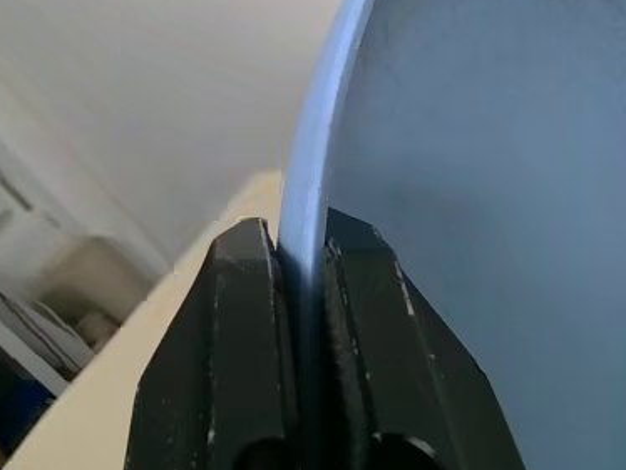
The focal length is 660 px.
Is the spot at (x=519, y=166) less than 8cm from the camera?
Nope

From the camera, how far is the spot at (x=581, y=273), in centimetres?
17cm

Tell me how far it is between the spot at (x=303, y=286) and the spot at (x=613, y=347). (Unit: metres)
0.13m

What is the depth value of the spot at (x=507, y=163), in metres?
0.15m

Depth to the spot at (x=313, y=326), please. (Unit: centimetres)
8cm

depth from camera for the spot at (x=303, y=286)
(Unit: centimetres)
8cm

